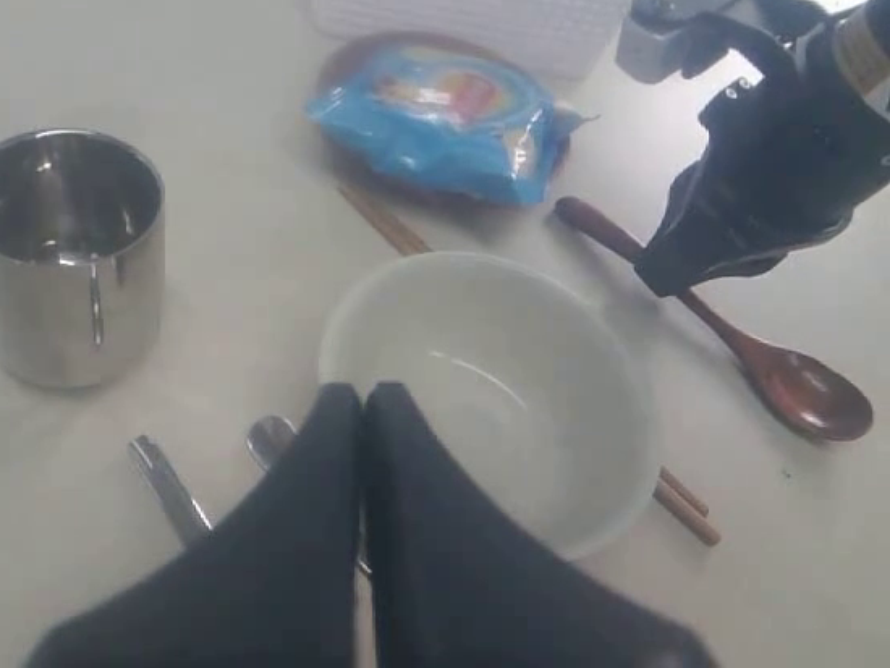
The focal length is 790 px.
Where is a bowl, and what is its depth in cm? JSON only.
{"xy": [521, 380], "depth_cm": 36.3}
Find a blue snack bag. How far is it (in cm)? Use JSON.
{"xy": [439, 118], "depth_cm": 42.8}
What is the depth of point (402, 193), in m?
0.467
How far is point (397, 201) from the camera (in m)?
0.462
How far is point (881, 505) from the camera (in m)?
0.378
